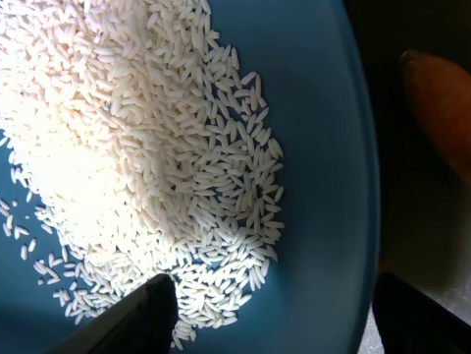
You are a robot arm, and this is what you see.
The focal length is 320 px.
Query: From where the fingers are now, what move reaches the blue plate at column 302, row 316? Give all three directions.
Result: right 1 cm, down 1 cm, back 0 cm
